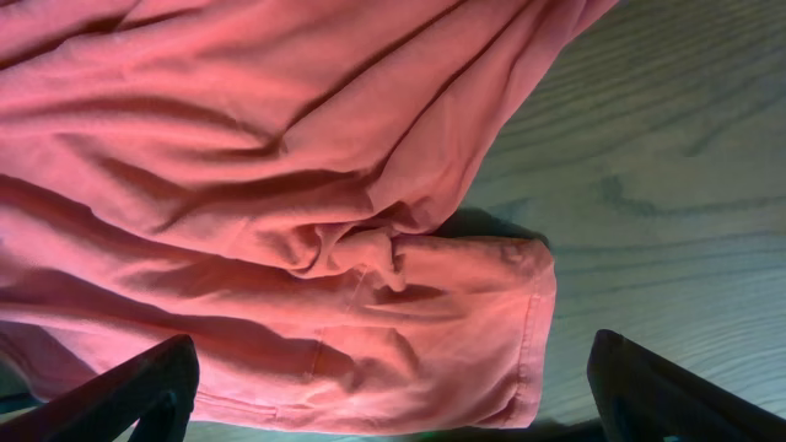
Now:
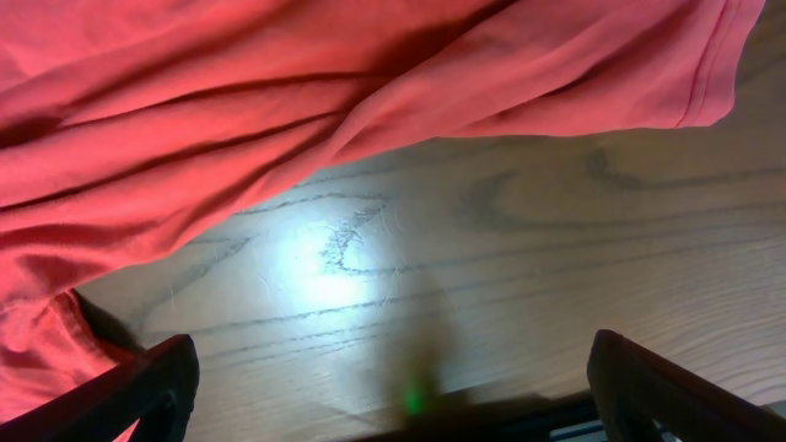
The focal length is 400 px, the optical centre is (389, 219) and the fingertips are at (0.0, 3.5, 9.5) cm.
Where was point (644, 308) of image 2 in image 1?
[663, 334]
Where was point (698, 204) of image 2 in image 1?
[713, 230]
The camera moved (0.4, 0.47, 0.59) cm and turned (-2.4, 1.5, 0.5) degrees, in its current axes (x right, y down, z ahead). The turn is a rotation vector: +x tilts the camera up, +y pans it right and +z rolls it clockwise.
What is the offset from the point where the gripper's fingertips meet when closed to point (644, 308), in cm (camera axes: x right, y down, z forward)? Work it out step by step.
Match in image 1: (663, 334)
Lens distortion: small
With the camera's turn undone = (663, 334) rotated by (2.4, -1.5, -0.5) degrees = (646, 312)
Shift in y = 312 - 308 = 4 px, too small to triangulate
Depth ≈ 28.7 cm
Right of the camera ≈ 18.5 cm
Down from the camera ≈ 6.5 cm
Offset = (right, down, depth) - fingertips = (18.5, 6.5, 28.7) - (0.0, 3.5, 9.5) = (18.5, 3.0, 19.2) cm
Is that point where the fingertips would close? no
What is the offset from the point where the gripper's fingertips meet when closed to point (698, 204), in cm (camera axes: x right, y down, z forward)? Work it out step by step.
Match in image 1: (713, 230)
Lens distortion: small
With the camera's turn undone = (713, 230) rotated by (2.4, -1.5, -0.5) degrees = (696, 210)
Shift in y = 210 - 204 = 6 px, too small to triangulate
Depth ≈ 25.6 cm
Right of the camera ≈ 20.0 cm
Down from the camera ≈ -1.0 cm
Offset = (right, down, depth) - fingertips = (20.0, -1.0, 25.6) - (0.0, 3.5, 9.5) = (20.0, -4.5, 16.1) cm
Is that point where the fingertips would close? no
